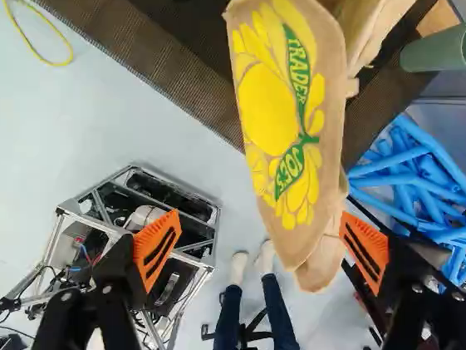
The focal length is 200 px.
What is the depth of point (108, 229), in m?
0.621
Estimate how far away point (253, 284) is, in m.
1.553
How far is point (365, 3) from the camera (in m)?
0.223
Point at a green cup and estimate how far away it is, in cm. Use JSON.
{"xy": [460, 48], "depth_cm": 34.0}
